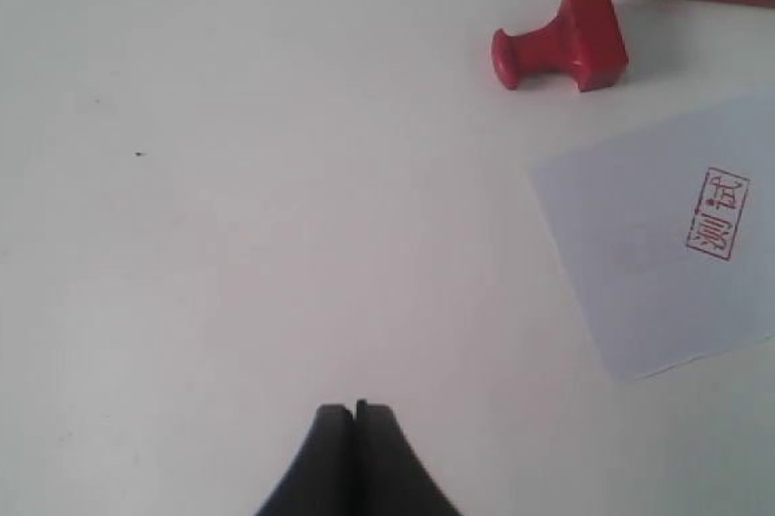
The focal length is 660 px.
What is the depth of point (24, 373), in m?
0.28
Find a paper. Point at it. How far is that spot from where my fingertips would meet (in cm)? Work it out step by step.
Where the fingertips would meet: pixel (352, 452), depth ~ 12.0 cm
Paper: pixel (660, 212), depth ~ 29.3 cm
Forward = object depth - fingertip depth = 29.3 - 12.0 = 17.3 cm
Right of the fingertips ~ 13.8 cm
Down from the fingertips ~ -6.0 cm
Total distance = sqrt(forward**2 + right**2 + down**2) = sqrt(17.3**2 + 13.8**2 + (-6.0)**2) = 22.9 cm
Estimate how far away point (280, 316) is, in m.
0.28
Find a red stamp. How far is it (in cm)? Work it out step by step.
Location: (719, 205)
Edges: (706, 254), (730, 173)
Apparent size = sqrt((730 - 706)**2 + (254 - 173)**2) = 84 px
Real size ~ 3.9 cm
Depth = focal length * real size / apparent size = 660 * 3.9 / 84 = 30.6 cm
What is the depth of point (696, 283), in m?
0.29
